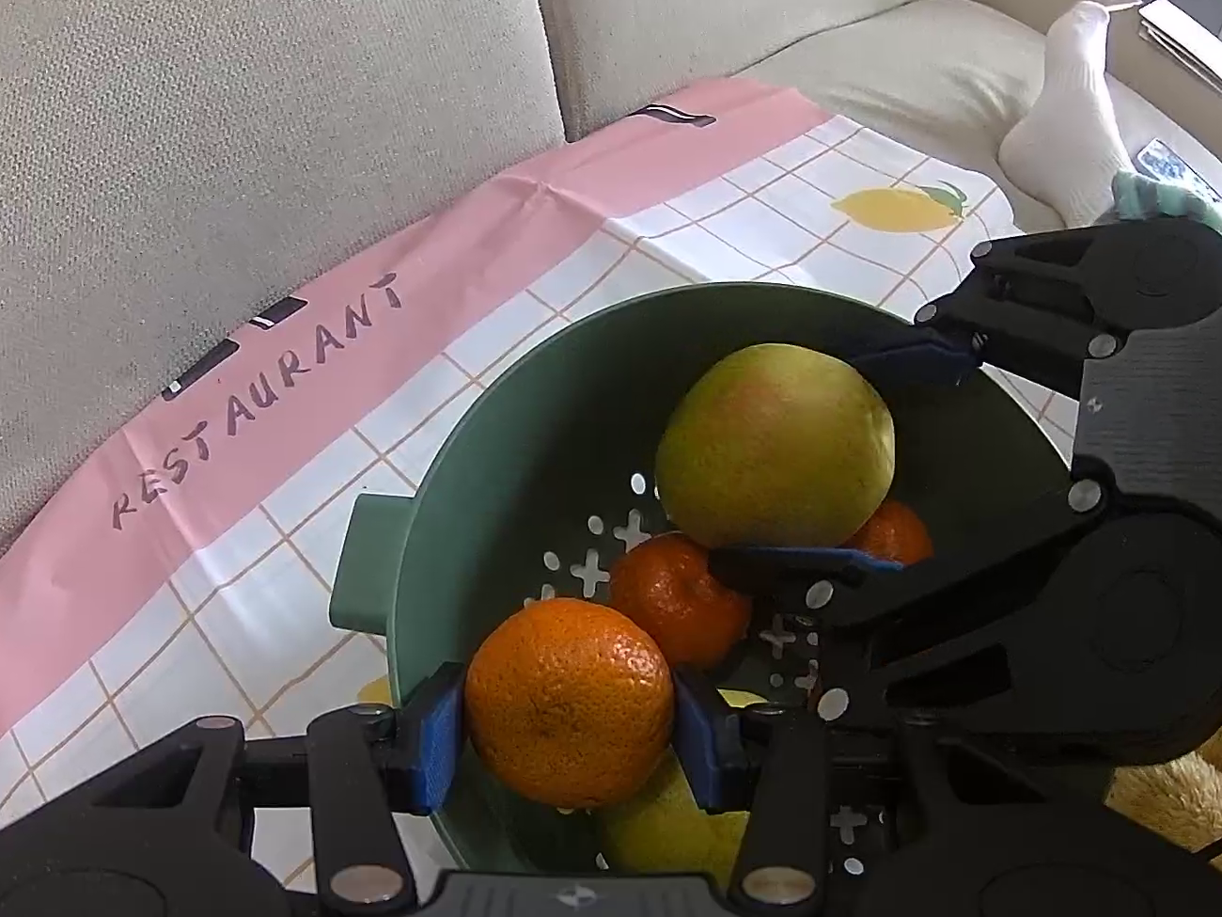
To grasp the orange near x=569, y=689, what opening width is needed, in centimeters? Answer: 4.0 centimeters.
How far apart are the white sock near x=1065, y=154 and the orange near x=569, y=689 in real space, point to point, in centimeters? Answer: 49.6 centimeters.
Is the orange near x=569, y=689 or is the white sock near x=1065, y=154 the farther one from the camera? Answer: The white sock.
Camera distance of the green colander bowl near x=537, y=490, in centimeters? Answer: 21.1 centimeters.
